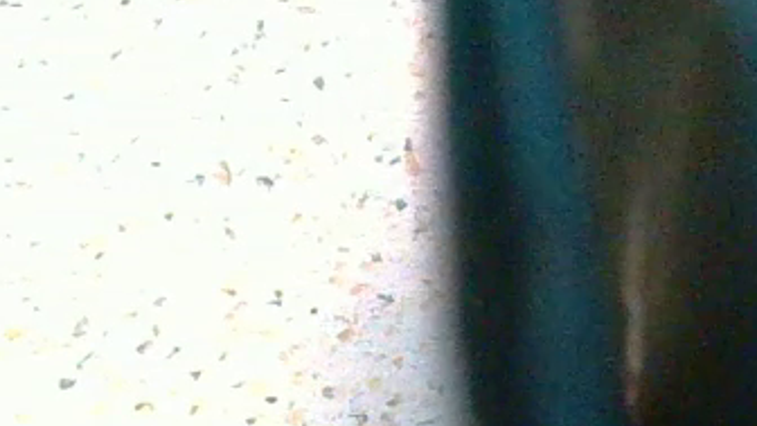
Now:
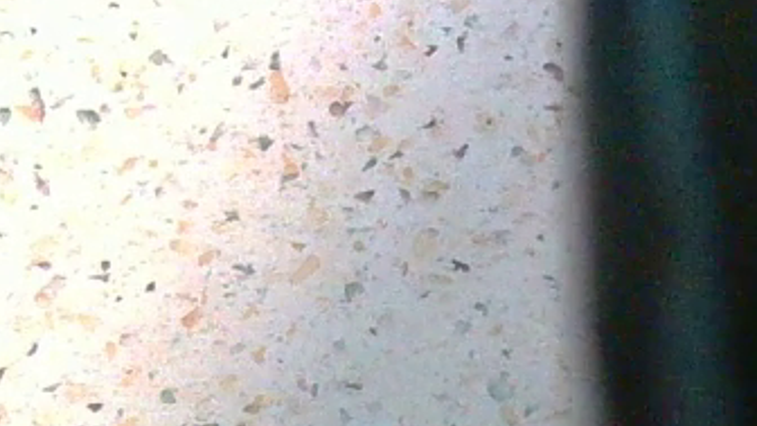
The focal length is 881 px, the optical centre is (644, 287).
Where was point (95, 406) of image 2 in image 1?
[272, 399]
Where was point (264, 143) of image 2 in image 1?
[401, 205]
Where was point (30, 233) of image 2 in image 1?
[221, 268]
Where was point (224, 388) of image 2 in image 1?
[371, 387]
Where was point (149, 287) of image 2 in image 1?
[313, 311]
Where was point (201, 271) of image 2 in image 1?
[352, 300]
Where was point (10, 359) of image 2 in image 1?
[205, 363]
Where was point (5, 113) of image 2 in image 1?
[200, 179]
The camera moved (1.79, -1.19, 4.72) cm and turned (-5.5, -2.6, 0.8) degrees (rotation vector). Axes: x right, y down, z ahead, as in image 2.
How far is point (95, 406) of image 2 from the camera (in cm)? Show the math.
Match in image 1: (272, 399)
Lens distortion: small
Without the rotation = (272, 399) rotated by (5.5, 2.6, -0.8) degrees = (322, 317)
Parallax in x = 322 - 95 = 227 px
Pixels from centre = 322 - 644 = -322 px
Depth = (focal length × move right - pixels from centre × move ahead) / parallax = (881 × 1.79 - (-322) × 4.72) / 227 = (1576.99 - (-1519.84)) / 227 = 3096.83 / 227 = 13.6 cm
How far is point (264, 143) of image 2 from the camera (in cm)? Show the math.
Match in image 1: (401, 205)
Lens distortion: small
Without the rotation = (401, 205) rotated by (5.5, 2.6, -0.8) degrees = (439, 123)
Parallax in x = 439 - 264 = 175 px
Pixels from centre = 439 - 644 = -205 px
Depth = (focal length × move right - pixels from centre × move ahead) / parallax = (881 × 1.79 - (-205) × 4.72) / 175 = (1576.99 - (-967.6)) / 175 = 2544.59 / 175 = 14.5 cm
